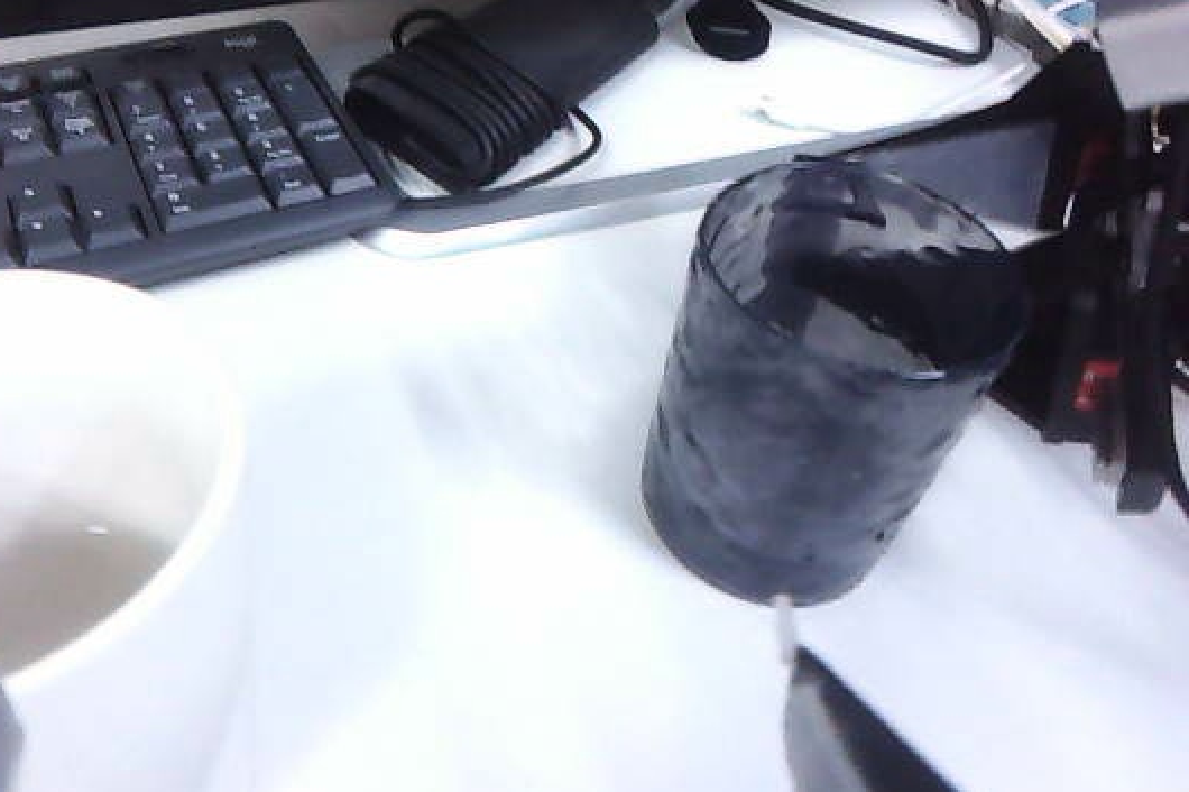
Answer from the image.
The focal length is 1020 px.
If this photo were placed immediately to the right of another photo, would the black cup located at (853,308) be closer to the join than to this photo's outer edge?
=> no
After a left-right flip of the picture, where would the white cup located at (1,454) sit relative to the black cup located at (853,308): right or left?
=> right
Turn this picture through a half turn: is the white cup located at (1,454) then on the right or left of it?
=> right
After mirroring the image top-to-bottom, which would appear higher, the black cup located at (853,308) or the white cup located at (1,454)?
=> the white cup
